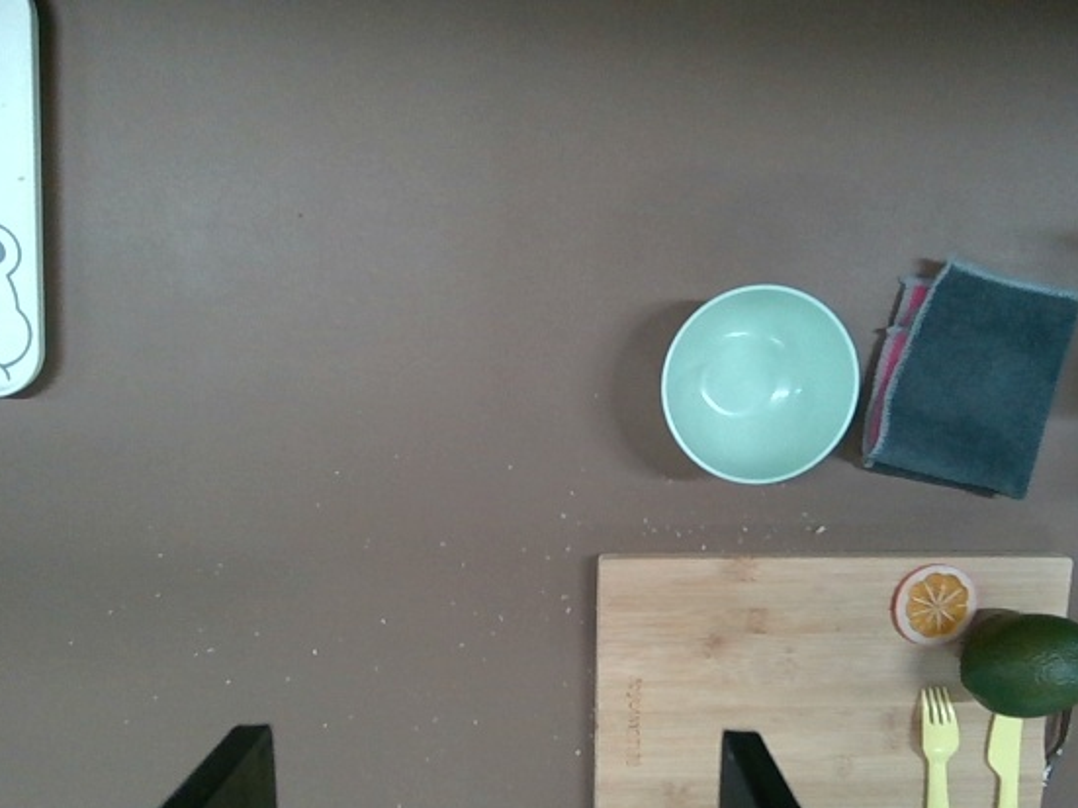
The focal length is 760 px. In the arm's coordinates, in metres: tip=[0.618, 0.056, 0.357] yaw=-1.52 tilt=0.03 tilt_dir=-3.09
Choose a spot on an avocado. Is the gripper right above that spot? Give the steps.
Avocado: at (1030, 664)
Spot straight below the gripper: (533, 482)
Offset right in the picture ≈ 0.311 m
Offset up in the picture ≈ -0.111 m
Picture right, in the arm's axes = (cos(yaw), sin(yaw)) = (cos(-1.52), sin(-1.52)) = (0.051, -0.999)
Picture up, in the arm's axes = (-sin(yaw), cos(yaw)) = (0.999, 0.051)
Move = offset right * picture right + offset up * picture up = 0.311 * (0.051, -0.999) + (-0.111) * (0.999, 0.051) = (-0.095, -0.316) m
New position = tip + move = (0.618, 0.056) + (-0.095, -0.316) = (0.523, -0.260) m
Distance to move = sqrt((-0.095)^2 + (-0.316)^2) = 0.330 m
Lined up (within 0.02 m)? 0.330 >= 0.02, so no
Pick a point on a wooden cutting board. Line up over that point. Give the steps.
Wooden cutting board: at (787, 650)
Spot straight below the gripper: (533, 482)
Offset right in the picture ≈ 0.174 m
Offset up in the picture ≈ -0.121 m
Picture right, in the arm's axes = (cos(yaw), sin(yaw)) = (cos(-1.52), sin(-1.52)) = (0.051, -0.999)
Picture up, in the arm's axes = (-sin(yaw), cos(yaw)) = (0.999, 0.051)
Move = offset right * picture right + offset up * picture up = 0.174 * (0.051, -0.999) + (-0.121) * (0.999, 0.051) = (-0.112, -0.180) m
New position = tip + move = (0.618, 0.056) + (-0.112, -0.180) = (0.506, -0.124) m
Distance to move = sqrt((-0.112)^2 + (-0.180)^2) = 0.212 m
Lined up before the move (within 0.02 m)? 0.212 >= 0.02, so no
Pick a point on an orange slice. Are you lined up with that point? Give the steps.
Orange slice: at (934, 601)
Spot straight below the gripper: (533, 482)
Offset right in the picture ≈ 0.274 m
Offset up in the picture ≈ -0.086 m
Picture right, in the arm's axes = (cos(yaw), sin(yaw)) = (cos(-1.52), sin(-1.52)) = (0.051, -0.999)
Picture up, in the arm's axes = (-sin(yaw), cos(yaw)) = (0.999, 0.051)
Move = offset right * picture right + offset up * picture up = 0.274 * (0.051, -0.999) + (-0.086) * (0.999, 0.051) = (-0.072, -0.278) m
New position = tip + move = (0.618, 0.056) + (-0.072, -0.278) = (0.546, -0.222) m
Distance to move = sqrt((-0.072)^2 + (-0.278)^2) = 0.287 m
Lined up (within 0.02 m)? 0.287 >= 0.02, so no
